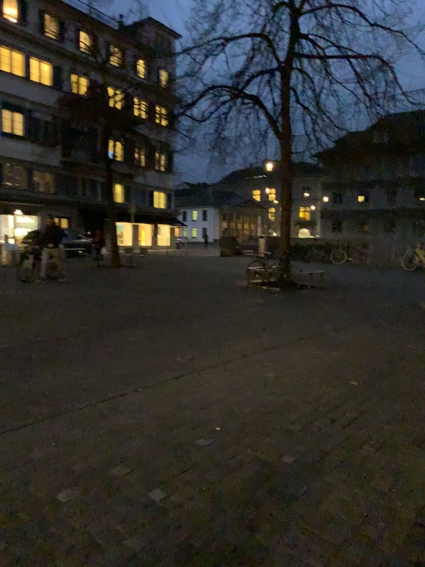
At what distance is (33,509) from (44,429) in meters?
0.92

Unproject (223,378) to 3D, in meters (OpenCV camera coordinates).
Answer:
(0.11, 0.94, 4.37)

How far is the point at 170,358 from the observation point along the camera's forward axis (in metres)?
5.00

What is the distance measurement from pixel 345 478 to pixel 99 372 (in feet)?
8.38

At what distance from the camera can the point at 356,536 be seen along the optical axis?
6.87 feet

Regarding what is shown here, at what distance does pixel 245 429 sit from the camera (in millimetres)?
3205

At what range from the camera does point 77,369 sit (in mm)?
4434

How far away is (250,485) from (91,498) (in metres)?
0.82

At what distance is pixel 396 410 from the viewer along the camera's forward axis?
144 inches

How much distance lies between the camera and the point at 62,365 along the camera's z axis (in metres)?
4.55

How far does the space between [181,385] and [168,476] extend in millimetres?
1589

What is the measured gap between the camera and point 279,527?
2135mm

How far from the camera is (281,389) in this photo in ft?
13.4

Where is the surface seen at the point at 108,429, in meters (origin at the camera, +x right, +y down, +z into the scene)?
(-0.68, 1.01, 3.11)

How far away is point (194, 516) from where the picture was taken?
2191mm

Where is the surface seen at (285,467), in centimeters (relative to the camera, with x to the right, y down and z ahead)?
(42, 109, 269)
